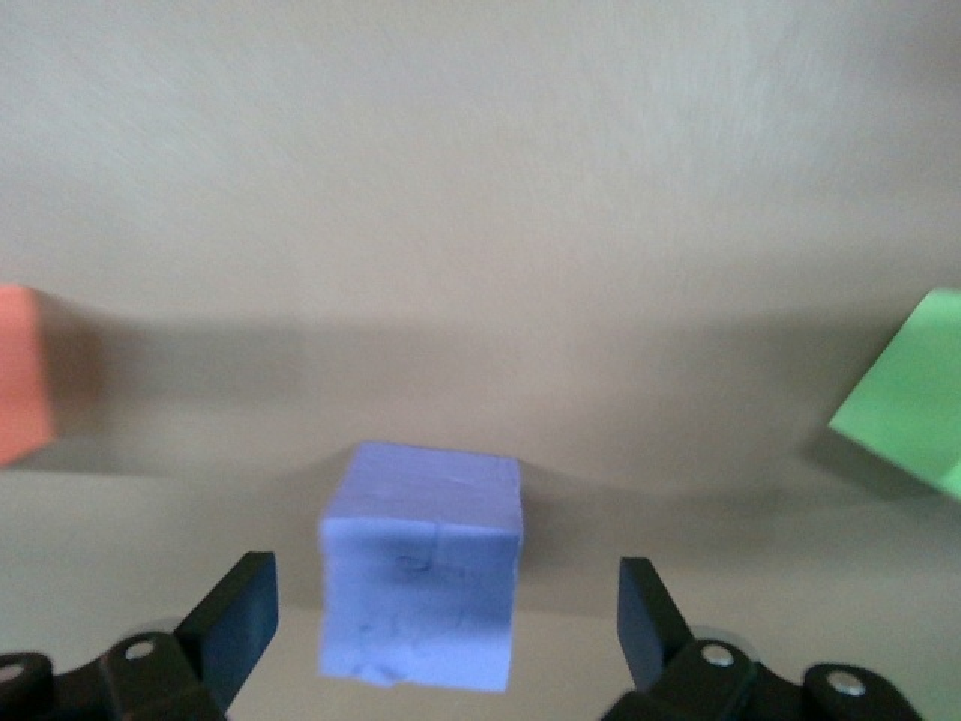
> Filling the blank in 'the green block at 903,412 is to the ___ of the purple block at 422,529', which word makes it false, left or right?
Left.
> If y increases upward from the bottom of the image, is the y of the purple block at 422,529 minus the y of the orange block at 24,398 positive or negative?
Negative.
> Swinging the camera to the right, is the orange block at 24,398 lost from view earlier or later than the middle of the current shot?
Earlier.
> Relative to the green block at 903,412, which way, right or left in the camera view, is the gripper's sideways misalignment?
Left.
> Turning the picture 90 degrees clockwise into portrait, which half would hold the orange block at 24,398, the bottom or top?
Top.
